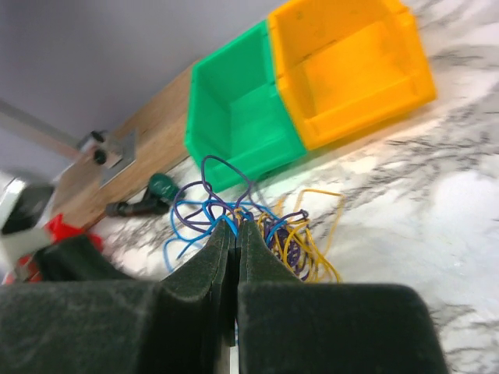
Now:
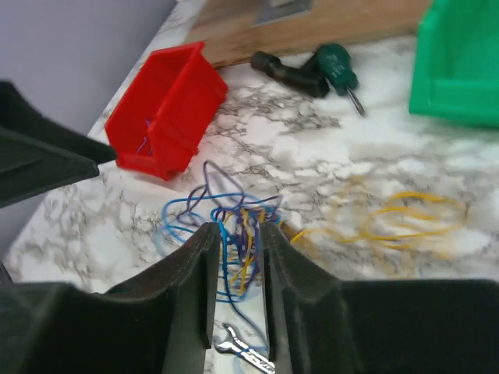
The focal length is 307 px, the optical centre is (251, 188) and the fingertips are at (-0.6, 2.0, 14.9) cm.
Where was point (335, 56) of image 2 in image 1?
[160, 181]
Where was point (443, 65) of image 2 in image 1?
[218, 156]
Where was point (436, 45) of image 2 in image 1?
[201, 150]
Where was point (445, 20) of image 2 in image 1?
[199, 134]
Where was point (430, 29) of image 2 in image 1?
[191, 144]
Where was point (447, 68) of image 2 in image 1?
[225, 155]
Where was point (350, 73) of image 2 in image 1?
[174, 187]
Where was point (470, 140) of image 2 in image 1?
[257, 190]
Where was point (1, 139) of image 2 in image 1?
out of view
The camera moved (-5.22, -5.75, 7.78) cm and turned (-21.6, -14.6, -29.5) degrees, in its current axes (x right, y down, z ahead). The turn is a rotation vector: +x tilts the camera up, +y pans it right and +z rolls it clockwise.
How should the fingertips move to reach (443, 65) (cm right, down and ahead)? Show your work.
Same point in image 1: (218, 156)
Lens distortion: small
Without the rotation = (218, 156) rotated by (21.6, 14.6, 29.5) degrees = (350, 39)
Disparity in x = 350 − 443 = -93 px
Pixels from centre = 350 − 251 = 99 px
Depth = (focal length × move right − pixels from centre × move ahead) / disparity = (307 × (-5.22) − 99 × 7.78) / (-93) = (-1602.54 − 770.22) / (-93) = -2372.76 / (-93) = 25.5 cm
Right of the camera ≈ 16.2 cm
Down from the camera ≈ -10.4 cm
From the fingertips = (right, down, depth) − fingertips = (16.2, -10.4, 25.5) − (-0.6, 2.0, 14.9) = (16.8, -12.4, 10.6) cm
Between the fingers? no
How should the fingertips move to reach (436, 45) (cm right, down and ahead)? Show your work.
Same point in image 1: (201, 150)
Lens distortion: small
Without the rotation = (201, 150) rotated by (21.6, 14.6, 29.5) degrees = (337, 23)
Disparity in x = 337 − 436 = -99 px
Pixels from centre = 337 − 251 = 86 px
Depth = (focal length × move right − pixels from centre × move ahead) / disparity = (307 × (-5.22) − 86 × 7.78) / (-99) = (-1602.54 − 669.08) / (-99) = -2271.62 / (-99) = 22.9 cm
Right of the camera ≈ 14.0 cm
Down from the camera ≈ -10.8 cm
From the fingertips = (right, down, depth) − fingertips = (14.0, -10.8, 22.9) − (-0.6, 2.0, 14.9) = (14.6, -12.8, 8.0) cm
Between the fingers? no
